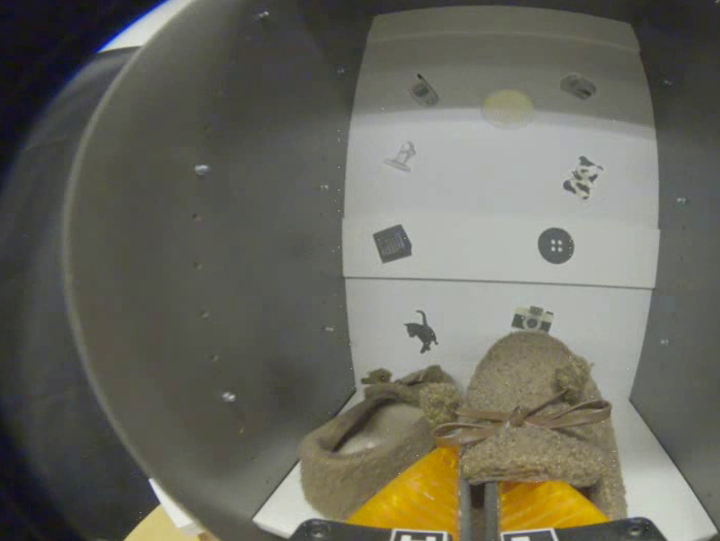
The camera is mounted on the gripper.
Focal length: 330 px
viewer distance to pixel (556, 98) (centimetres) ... 26.9
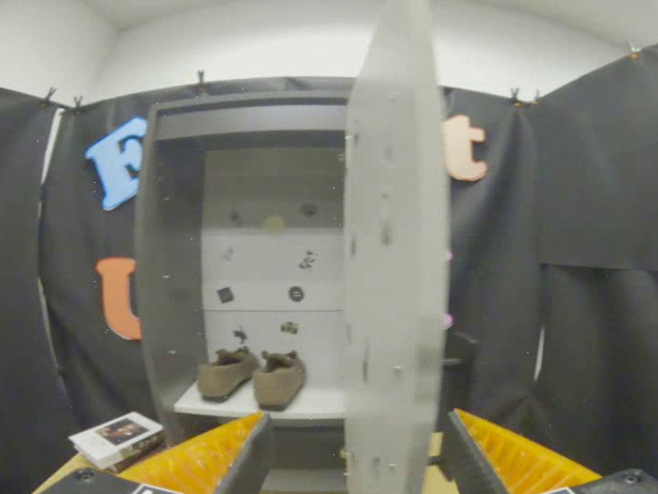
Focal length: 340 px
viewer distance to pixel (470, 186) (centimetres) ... 110.0
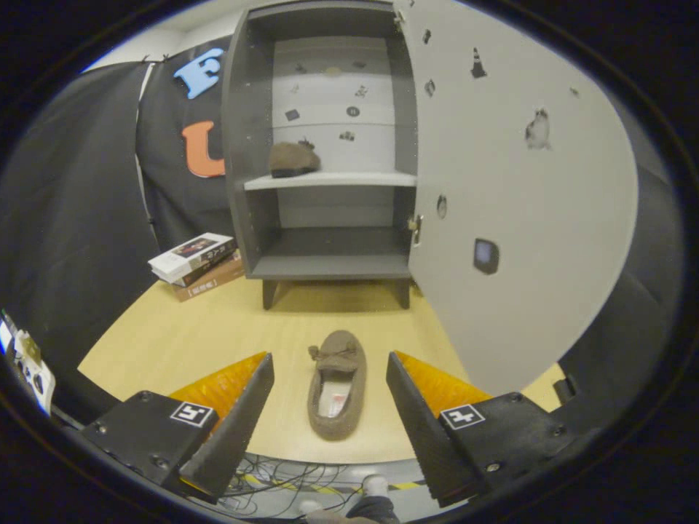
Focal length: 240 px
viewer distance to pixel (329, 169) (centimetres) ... 61.2
